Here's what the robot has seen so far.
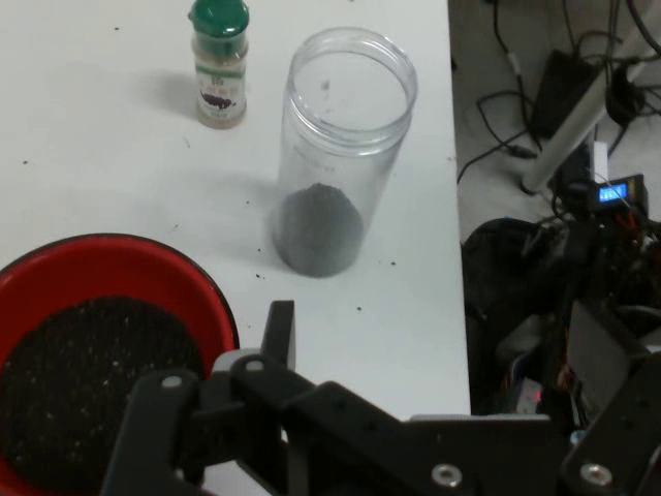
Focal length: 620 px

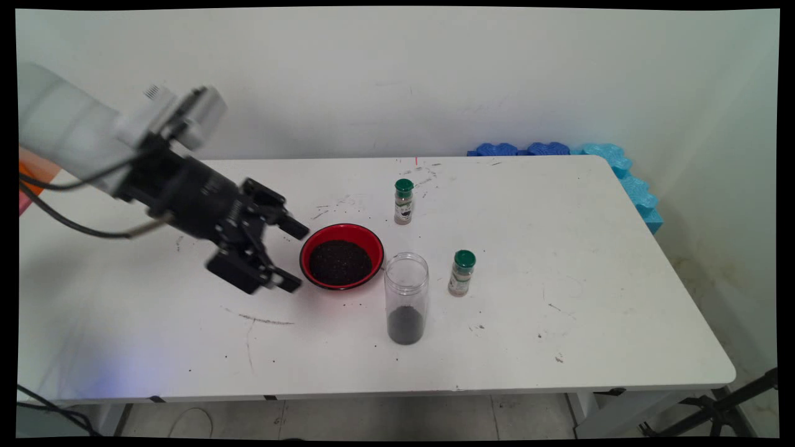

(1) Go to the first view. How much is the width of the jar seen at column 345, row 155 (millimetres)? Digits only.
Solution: 60
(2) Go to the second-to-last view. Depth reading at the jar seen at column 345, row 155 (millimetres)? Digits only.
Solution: 304
